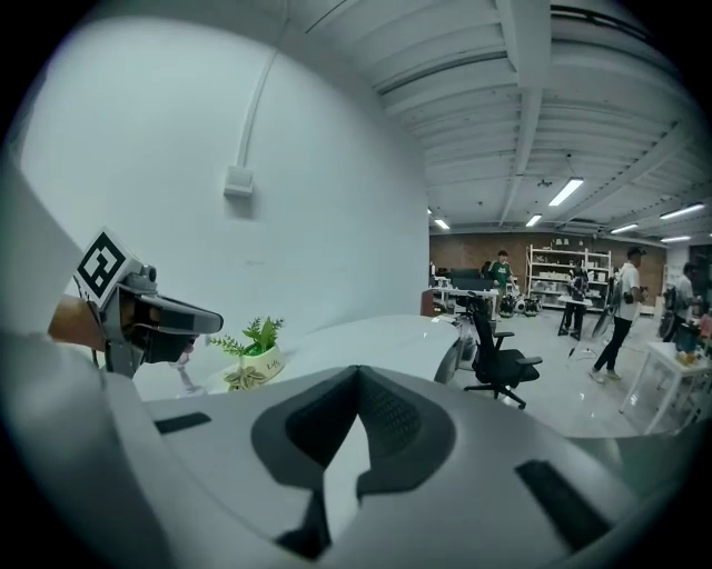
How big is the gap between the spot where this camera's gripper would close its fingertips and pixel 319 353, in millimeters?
498

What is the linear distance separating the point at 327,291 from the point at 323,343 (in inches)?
10.16

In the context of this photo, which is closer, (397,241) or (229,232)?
(229,232)

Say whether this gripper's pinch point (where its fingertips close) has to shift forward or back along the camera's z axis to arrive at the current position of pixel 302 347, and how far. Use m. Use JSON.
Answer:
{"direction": "forward", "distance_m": 0.483}

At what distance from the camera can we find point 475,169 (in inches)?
80.56

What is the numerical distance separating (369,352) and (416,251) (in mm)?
1340

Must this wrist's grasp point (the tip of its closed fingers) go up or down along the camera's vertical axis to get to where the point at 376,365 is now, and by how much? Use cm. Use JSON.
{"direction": "down", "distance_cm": 19.3}

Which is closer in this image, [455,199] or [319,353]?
[319,353]

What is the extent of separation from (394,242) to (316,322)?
86.6 centimetres

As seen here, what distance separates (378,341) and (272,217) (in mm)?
625

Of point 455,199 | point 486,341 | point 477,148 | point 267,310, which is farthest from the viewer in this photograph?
point 455,199

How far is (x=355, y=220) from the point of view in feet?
2.965

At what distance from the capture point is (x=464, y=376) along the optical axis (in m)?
1.717

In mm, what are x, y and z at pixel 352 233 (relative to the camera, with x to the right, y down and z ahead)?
(-38, -280, 894)

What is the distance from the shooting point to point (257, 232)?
52.1 centimetres

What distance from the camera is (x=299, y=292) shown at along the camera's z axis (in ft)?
2.211

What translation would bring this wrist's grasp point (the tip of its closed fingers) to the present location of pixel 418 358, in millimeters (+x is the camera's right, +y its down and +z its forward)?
(204, 189, 403)

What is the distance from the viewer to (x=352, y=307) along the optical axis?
36.77 inches

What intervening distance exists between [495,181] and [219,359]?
403.0 cm

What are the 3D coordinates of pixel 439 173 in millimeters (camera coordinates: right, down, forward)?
(1372, -1886, 2380)

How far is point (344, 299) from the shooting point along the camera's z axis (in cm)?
88.2

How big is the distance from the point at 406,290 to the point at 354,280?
29.07 inches

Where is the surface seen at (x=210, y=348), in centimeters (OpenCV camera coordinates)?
(-47.3, 20.3, 41.4)

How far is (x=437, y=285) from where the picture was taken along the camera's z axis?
391.4cm

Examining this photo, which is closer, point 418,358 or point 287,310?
point 418,358

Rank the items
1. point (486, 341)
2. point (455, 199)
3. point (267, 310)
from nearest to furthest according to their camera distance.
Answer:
point (267, 310) → point (486, 341) → point (455, 199)

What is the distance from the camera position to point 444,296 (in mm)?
3821
